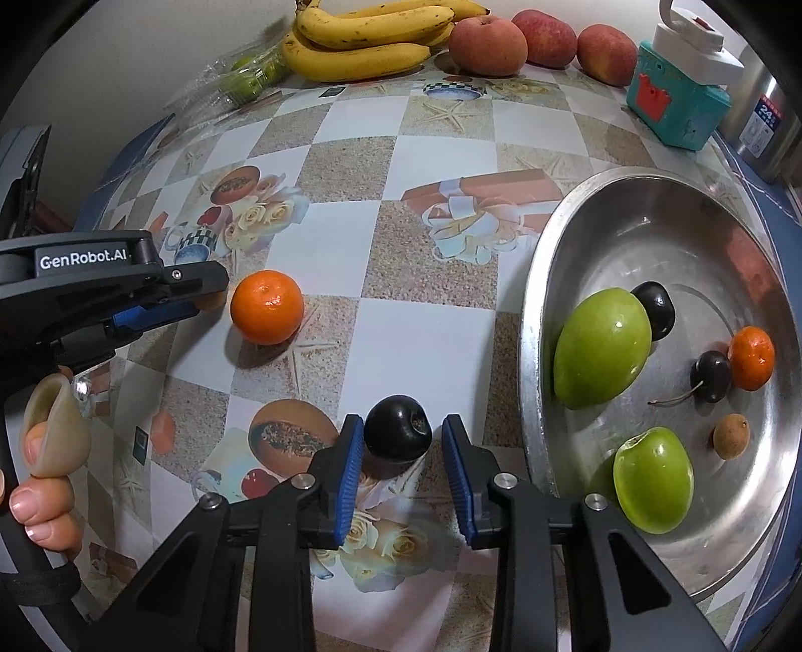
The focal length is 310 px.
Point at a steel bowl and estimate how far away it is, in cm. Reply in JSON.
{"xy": [627, 227], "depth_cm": 12.6}
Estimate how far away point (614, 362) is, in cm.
9.3
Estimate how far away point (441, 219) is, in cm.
15.4
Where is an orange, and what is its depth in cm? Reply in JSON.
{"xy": [265, 302], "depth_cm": 12.8}
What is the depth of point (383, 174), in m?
0.168
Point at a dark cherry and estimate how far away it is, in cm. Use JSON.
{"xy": [396, 424], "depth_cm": 11.2}
